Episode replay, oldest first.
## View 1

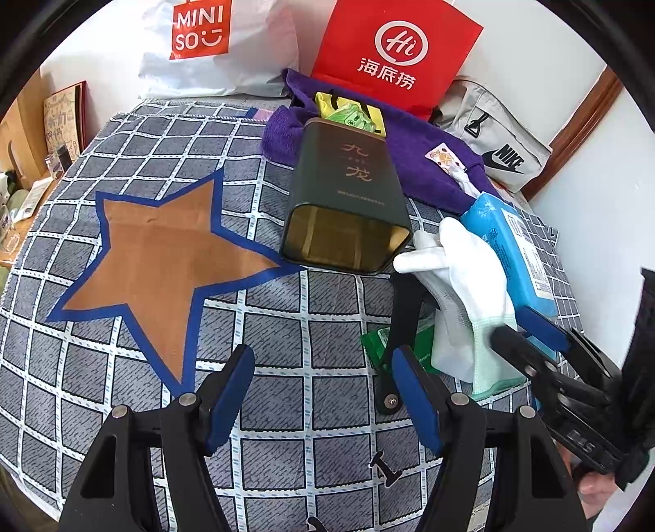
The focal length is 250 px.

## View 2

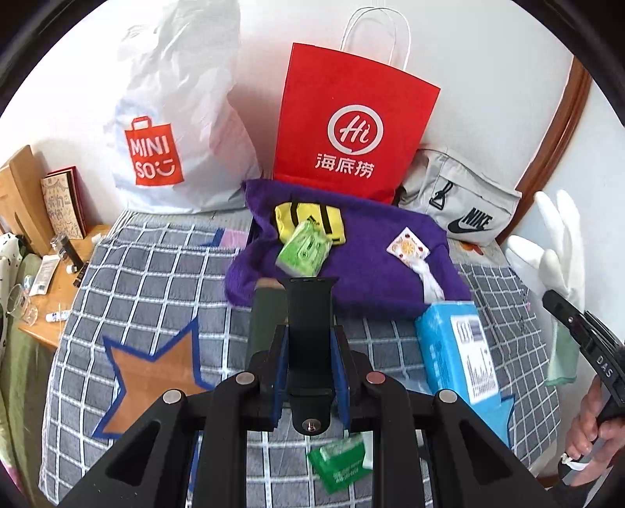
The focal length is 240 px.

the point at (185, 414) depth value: 62mm.
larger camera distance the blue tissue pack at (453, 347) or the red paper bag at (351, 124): The red paper bag.
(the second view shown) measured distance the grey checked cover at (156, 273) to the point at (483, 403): 442mm.
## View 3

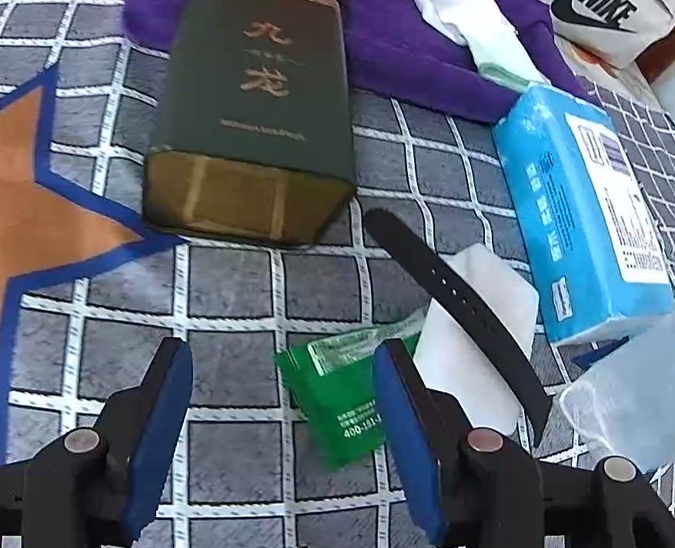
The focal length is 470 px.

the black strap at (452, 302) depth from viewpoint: 197mm.
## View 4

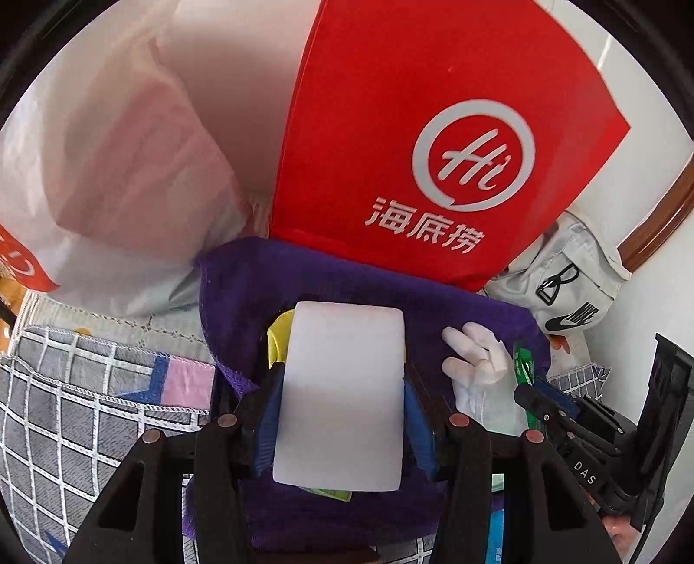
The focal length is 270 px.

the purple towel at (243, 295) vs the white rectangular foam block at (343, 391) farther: The purple towel.
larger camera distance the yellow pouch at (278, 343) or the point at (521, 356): The point at (521, 356).
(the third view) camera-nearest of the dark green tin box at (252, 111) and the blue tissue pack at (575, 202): The dark green tin box.
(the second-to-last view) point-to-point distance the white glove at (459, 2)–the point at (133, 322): 328mm.
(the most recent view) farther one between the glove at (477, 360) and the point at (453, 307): The point at (453, 307).
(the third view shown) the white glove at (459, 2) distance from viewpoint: 322mm.
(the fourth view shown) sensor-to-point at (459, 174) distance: 142mm.
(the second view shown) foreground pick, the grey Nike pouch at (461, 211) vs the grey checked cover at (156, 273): The grey checked cover.
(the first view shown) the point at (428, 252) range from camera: 161mm.
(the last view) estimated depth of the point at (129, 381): 142mm.
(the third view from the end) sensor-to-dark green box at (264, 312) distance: 216mm.
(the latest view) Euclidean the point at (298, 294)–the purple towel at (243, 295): 40mm.
